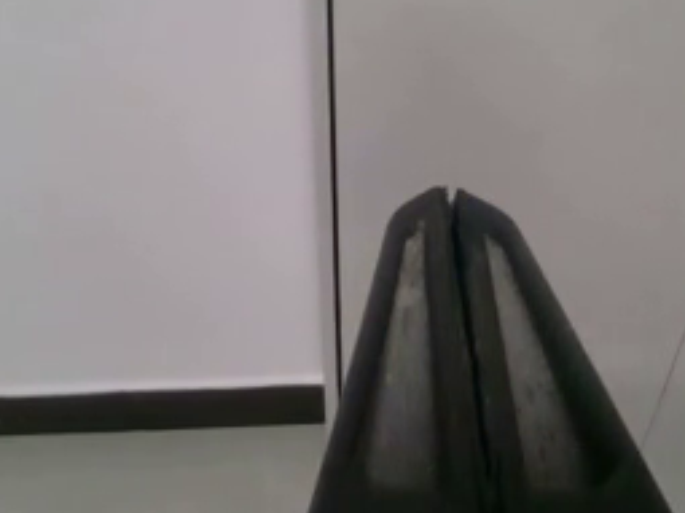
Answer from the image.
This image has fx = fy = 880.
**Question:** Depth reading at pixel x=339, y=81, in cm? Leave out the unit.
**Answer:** 43.7

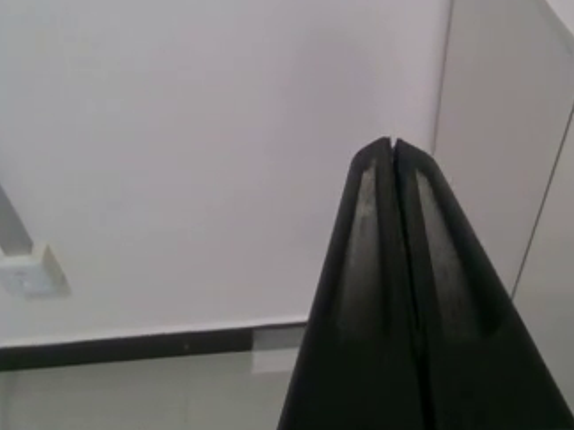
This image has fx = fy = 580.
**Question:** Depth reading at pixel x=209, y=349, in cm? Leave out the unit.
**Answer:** 103.5

